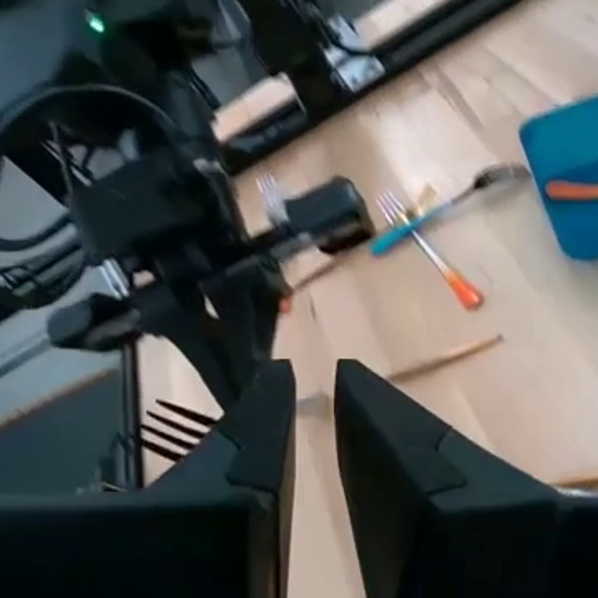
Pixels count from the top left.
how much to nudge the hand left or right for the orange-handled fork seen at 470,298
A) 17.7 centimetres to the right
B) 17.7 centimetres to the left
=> A)
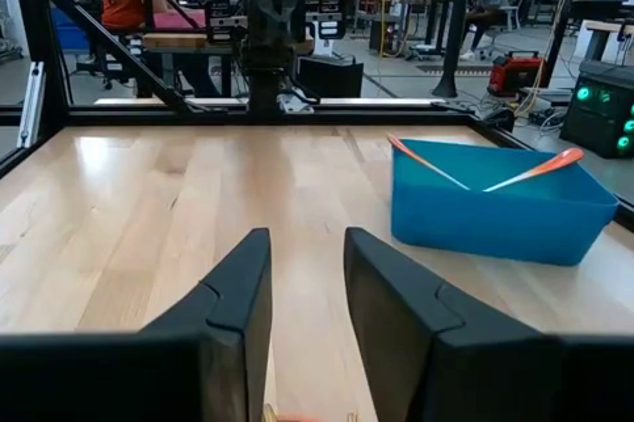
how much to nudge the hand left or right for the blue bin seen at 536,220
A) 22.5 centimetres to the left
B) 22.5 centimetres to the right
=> B)
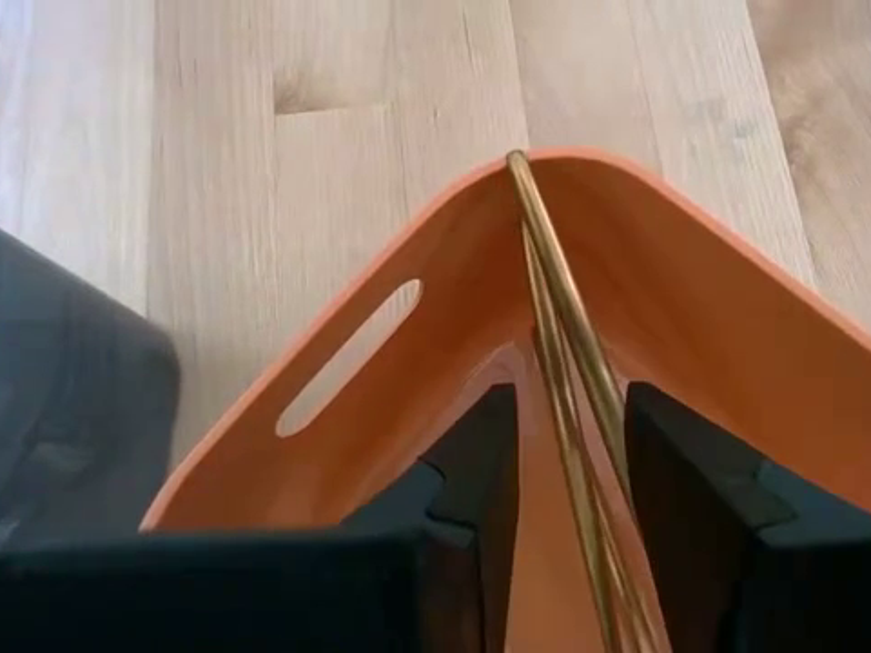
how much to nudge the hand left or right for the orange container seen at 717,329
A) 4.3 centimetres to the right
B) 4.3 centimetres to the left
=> A)
